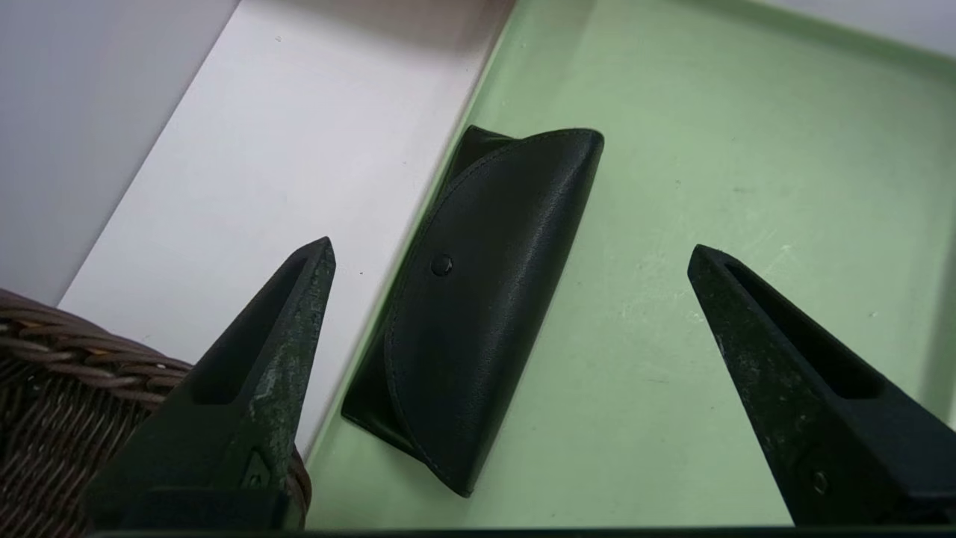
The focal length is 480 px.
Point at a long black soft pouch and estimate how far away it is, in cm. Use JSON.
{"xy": [436, 376], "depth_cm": 21.0}
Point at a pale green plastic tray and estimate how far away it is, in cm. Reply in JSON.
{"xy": [774, 120], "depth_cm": 26.3}
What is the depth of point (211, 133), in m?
0.279
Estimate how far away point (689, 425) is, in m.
0.229
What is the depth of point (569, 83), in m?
0.273
